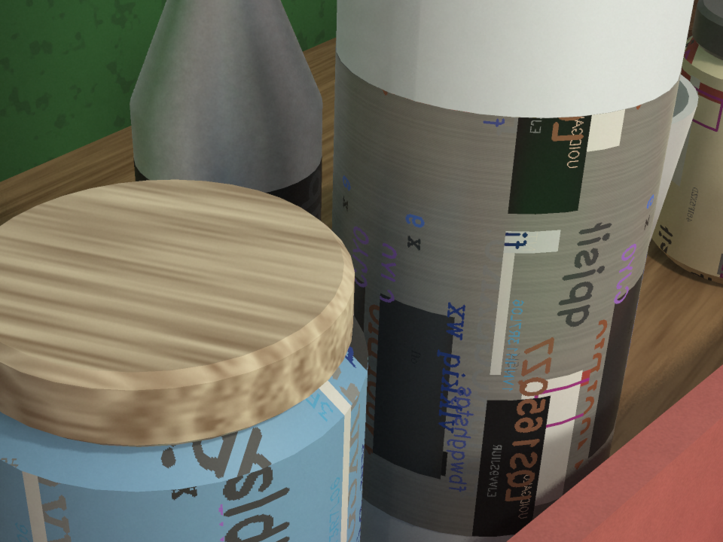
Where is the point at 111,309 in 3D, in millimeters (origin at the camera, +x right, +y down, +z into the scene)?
(-43, 6, 191)

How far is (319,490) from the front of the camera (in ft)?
0.659

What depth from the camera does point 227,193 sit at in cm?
22.9

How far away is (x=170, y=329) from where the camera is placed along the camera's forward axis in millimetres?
186

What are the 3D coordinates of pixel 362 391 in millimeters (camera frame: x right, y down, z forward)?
(0, 22, 209)

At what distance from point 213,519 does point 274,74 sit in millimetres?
139

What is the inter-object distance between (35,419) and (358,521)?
0.074 metres

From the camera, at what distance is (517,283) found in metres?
0.237

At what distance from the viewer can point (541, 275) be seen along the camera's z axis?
237 millimetres

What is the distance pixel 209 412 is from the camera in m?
0.180

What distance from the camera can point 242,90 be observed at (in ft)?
0.945

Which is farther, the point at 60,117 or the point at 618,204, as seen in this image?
the point at 60,117

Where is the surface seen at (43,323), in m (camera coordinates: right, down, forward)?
(-0.053, 0.009, 0.187)

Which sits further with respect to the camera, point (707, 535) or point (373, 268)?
point (707, 535)

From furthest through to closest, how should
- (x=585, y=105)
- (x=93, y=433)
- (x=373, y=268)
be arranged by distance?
(x=373, y=268), (x=585, y=105), (x=93, y=433)

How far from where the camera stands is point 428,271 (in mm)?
240

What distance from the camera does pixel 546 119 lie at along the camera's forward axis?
218 mm

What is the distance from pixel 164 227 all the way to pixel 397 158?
0.050 meters

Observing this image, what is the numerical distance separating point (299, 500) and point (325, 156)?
368 mm

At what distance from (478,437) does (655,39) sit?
0.318 feet

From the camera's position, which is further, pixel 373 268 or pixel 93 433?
pixel 373 268

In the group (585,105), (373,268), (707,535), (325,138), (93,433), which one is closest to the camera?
(93,433)

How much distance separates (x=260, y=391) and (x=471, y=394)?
81mm
